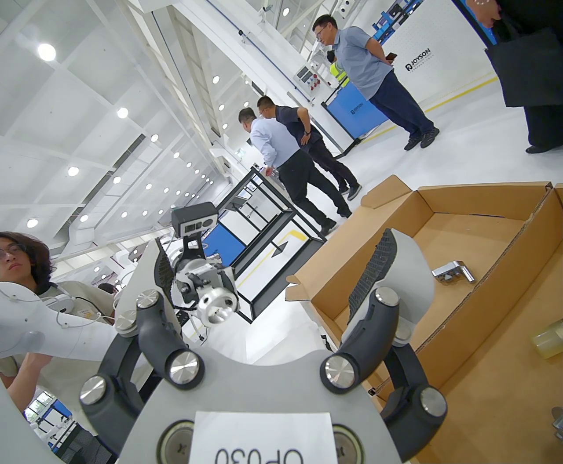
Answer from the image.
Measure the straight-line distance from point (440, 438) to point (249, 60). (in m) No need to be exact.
~4.7 meters
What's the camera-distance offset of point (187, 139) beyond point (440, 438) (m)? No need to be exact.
~5.5 meters
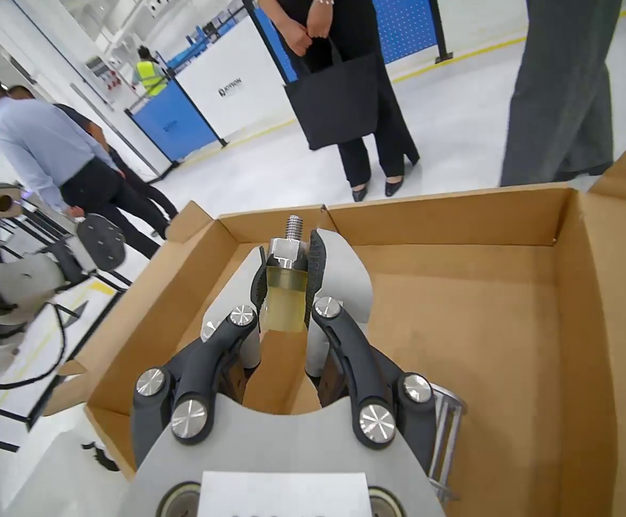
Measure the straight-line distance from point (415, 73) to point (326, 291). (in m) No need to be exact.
~2.7 meters
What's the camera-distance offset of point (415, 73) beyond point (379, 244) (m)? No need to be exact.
~1.8 meters
